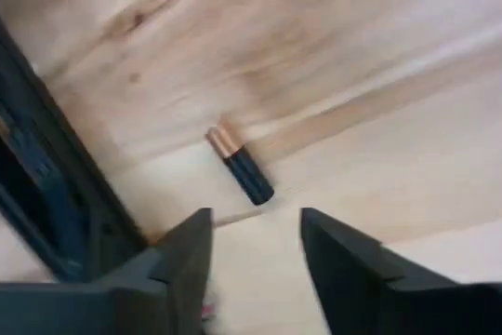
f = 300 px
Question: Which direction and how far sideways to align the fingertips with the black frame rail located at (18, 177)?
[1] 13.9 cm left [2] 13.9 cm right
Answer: [1]

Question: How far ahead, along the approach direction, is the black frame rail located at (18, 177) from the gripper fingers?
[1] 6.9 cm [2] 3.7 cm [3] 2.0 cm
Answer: [1]

